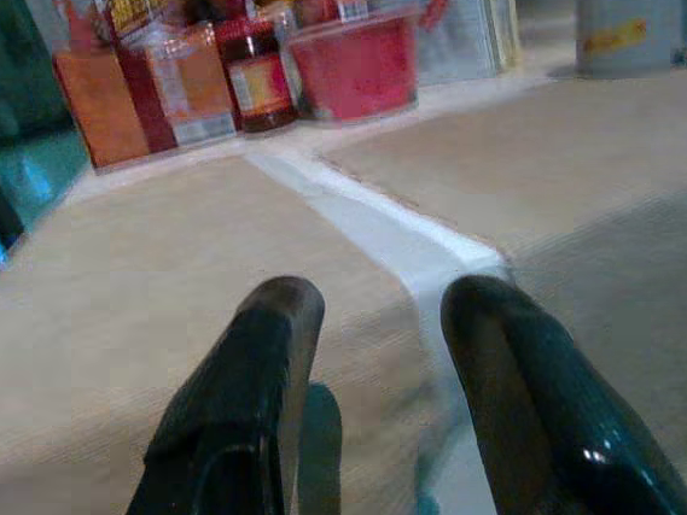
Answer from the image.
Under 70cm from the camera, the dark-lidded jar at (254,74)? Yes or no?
yes
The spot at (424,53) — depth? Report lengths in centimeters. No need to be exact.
54cm
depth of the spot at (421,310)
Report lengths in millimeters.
158mm
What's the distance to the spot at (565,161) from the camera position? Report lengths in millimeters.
238mm
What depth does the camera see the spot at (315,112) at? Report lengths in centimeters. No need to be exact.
47cm
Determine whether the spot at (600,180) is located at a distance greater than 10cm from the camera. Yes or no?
yes
